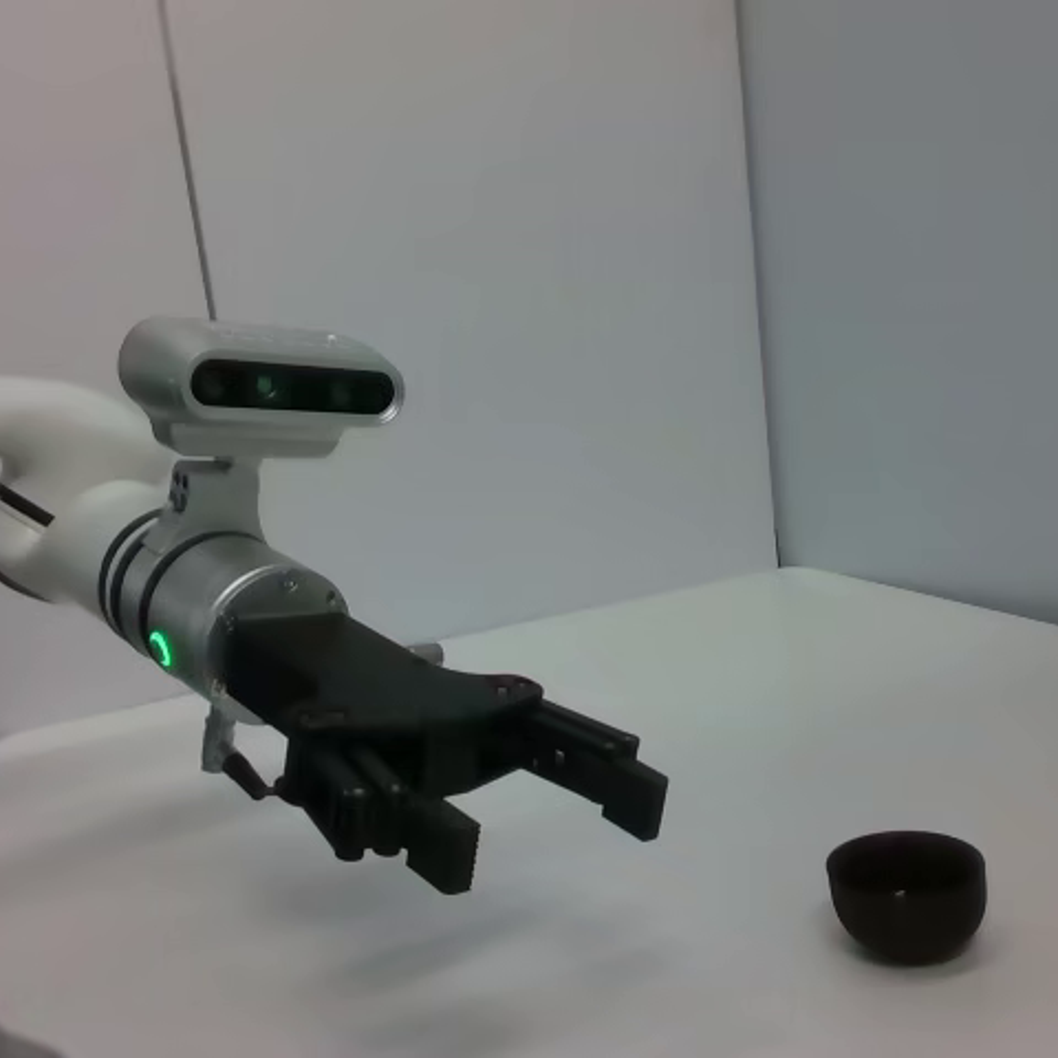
the teacup seen at 909,893 width (real) ... 4.9 centimeters.
